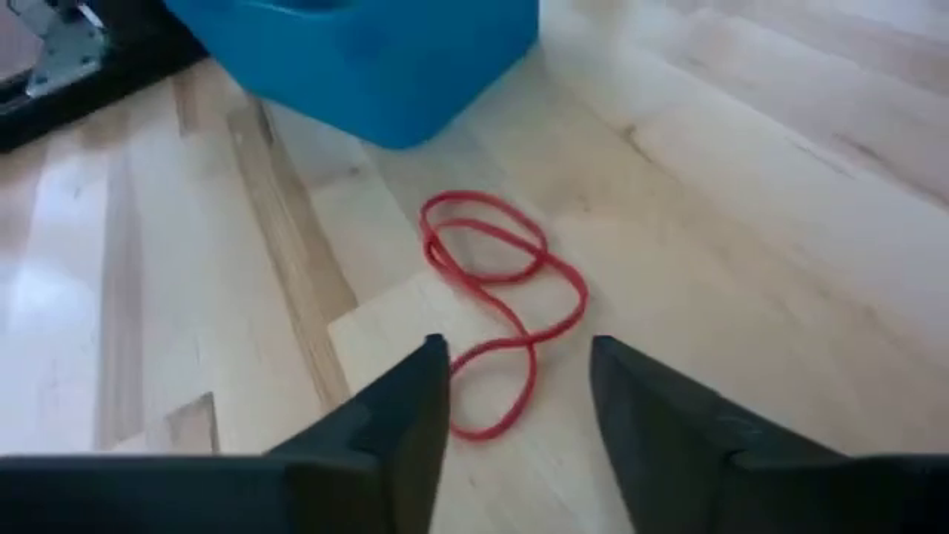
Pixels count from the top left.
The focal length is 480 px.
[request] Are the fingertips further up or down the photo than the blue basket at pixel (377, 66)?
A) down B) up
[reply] A
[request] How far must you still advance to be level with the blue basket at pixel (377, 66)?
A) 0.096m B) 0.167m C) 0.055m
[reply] A
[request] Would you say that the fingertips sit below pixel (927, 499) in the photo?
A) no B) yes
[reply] A
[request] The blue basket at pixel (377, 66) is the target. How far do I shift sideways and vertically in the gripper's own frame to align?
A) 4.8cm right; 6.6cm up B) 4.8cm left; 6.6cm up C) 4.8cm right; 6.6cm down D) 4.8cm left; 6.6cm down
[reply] B
